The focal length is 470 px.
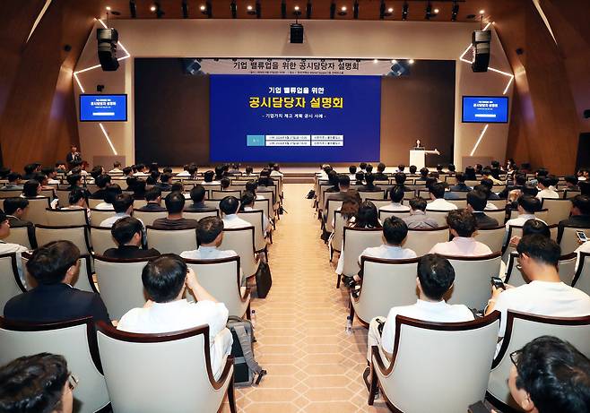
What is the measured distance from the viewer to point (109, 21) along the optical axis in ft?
45.4

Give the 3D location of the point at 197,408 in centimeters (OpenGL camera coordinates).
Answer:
(-41, -85, -196)

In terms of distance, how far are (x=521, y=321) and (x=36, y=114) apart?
43.2 ft

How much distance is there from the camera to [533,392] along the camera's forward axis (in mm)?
1126

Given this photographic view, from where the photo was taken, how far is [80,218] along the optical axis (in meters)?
5.23

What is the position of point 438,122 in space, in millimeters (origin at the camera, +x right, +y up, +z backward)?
(5244, 3071, -17016)

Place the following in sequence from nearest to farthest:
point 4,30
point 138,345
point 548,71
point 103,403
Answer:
point 138,345 → point 103,403 → point 4,30 → point 548,71

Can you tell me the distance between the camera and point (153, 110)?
16812mm

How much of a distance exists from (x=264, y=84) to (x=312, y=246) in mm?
10656

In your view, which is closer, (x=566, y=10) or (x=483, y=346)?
(x=483, y=346)

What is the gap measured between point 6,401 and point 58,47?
13.6 m

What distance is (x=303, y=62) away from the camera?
15234 millimetres

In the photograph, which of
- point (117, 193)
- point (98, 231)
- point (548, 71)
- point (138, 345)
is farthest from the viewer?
point (548, 71)

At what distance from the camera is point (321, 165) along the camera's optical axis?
1644 centimetres

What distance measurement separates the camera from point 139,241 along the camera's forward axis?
3.23m

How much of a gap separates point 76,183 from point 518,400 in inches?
299

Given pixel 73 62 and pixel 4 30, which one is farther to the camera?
pixel 73 62

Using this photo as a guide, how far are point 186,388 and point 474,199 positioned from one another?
3.36m

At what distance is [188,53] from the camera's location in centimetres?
1388

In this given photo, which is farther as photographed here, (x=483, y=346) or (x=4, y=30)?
(x=4, y=30)

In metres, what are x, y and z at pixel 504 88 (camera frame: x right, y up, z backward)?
(6.47, 3.66, -14.43)

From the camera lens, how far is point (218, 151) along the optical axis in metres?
16.4

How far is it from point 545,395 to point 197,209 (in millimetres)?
4412
